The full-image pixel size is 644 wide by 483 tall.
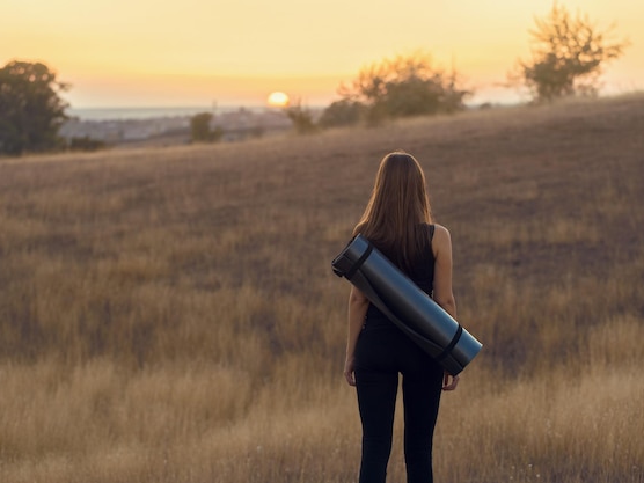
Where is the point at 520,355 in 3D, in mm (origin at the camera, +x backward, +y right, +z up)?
(-12036, 2465, -1409)

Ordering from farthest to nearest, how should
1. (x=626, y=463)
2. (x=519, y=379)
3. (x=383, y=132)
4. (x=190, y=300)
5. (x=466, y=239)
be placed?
(x=383, y=132) > (x=466, y=239) > (x=190, y=300) > (x=519, y=379) > (x=626, y=463)

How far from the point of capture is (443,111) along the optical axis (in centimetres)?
4484

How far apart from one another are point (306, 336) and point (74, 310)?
3.33 metres

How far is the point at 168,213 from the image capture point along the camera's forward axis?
1905 centimetres

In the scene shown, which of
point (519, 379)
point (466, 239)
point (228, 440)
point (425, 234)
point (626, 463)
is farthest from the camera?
point (466, 239)

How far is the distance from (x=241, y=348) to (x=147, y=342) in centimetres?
133

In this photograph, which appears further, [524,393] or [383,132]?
[383,132]

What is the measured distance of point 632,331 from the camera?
11.6m

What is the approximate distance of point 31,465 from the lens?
7.33 metres

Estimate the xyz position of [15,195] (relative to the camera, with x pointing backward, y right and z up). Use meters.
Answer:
(-20.60, -6.50, 0.98)

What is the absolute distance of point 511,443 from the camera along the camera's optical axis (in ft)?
22.5

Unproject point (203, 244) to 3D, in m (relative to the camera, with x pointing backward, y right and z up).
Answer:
(-16.72, -2.05, -0.06)

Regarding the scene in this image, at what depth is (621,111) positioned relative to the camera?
26303mm

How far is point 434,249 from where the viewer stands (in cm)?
432

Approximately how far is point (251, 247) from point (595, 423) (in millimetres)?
10501

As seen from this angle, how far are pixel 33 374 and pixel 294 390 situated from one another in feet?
10.3

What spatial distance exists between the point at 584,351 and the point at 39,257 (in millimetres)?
8849

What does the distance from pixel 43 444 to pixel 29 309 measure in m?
5.56

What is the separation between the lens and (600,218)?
16807 mm

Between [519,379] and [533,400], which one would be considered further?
[519,379]

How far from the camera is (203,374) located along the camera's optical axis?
11.5 meters

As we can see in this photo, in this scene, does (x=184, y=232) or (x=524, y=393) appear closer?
(x=524, y=393)
